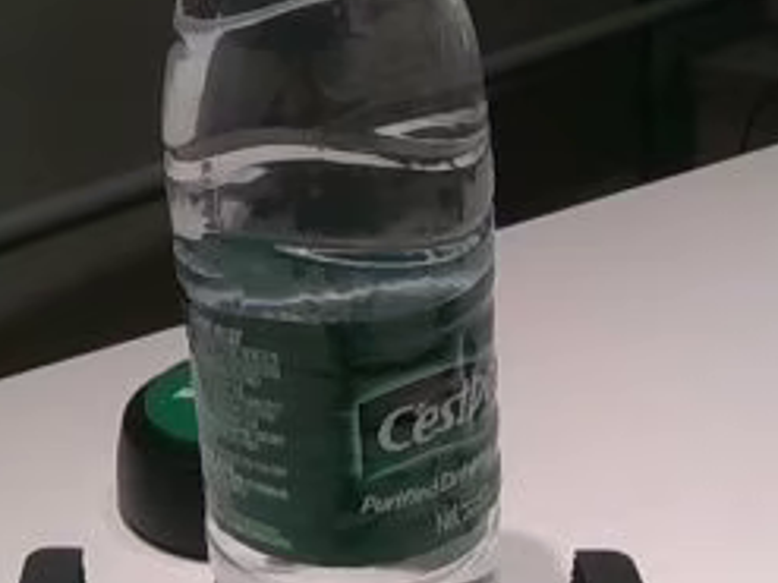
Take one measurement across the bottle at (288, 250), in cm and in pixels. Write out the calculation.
True size ≈ 6.2 cm
Edge pixels: (177, 260), (491, 233)
Size in pixels = √((491 - 177)² + (260 - 233)²) = 315 px
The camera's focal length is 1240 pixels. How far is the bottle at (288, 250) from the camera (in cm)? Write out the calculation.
Depth = focal length · true size / size in pixels = 1240 · 6.2 / 315 = 24.4 cm
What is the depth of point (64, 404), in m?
0.472
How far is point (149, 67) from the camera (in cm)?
100.3
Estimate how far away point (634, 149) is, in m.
1.352
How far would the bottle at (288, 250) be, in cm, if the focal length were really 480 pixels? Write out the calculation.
Depth = focal length · true size / size in pixels = 480 · 6.2 / 315 = 9.4 cm
